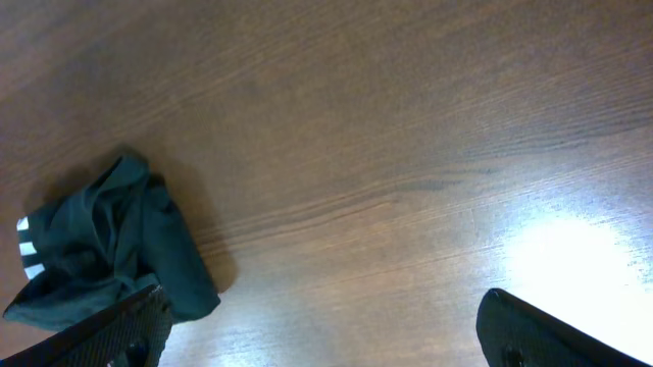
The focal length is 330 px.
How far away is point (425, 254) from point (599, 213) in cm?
16.1

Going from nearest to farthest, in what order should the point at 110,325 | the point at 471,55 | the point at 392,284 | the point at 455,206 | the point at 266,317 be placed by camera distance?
the point at 110,325 < the point at 471,55 < the point at 455,206 < the point at 392,284 < the point at 266,317

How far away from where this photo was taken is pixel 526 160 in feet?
0.998

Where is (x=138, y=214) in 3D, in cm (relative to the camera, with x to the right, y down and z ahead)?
(-20.7, 3.6, 36.7)

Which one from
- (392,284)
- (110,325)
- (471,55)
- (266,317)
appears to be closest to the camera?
(110,325)

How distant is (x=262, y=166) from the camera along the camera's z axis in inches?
14.14

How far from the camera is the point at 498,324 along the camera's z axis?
85mm

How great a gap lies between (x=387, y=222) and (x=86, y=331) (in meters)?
0.304

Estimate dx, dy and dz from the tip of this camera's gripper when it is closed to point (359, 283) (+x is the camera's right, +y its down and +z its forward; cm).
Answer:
(4.1, 7.9, 27.5)

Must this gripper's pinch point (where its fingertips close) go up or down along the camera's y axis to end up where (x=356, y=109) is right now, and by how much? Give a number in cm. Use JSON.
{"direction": "up", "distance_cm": 10.6}

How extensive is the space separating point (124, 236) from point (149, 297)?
1.105 feet

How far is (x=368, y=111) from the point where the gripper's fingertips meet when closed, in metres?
0.254

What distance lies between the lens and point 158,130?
375 millimetres

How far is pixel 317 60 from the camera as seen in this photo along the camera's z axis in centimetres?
32.1

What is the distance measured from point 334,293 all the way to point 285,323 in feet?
0.258

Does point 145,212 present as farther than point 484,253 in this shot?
Yes

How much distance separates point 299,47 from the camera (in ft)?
1.054

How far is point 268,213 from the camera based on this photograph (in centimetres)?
37.1

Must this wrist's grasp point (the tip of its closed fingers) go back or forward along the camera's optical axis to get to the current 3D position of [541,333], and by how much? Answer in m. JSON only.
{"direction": "back", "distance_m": 0.026}

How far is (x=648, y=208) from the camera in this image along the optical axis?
0.293m

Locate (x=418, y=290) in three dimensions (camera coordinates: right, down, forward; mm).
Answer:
(103, 117, 358)

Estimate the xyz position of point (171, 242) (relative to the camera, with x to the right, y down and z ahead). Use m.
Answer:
(-0.168, 0.067, 0.366)

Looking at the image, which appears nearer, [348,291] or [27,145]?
[348,291]

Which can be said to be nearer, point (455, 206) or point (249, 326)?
point (455, 206)

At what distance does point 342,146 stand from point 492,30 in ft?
0.550

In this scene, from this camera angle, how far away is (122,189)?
0.371 m

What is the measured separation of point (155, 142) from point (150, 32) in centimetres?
11.8
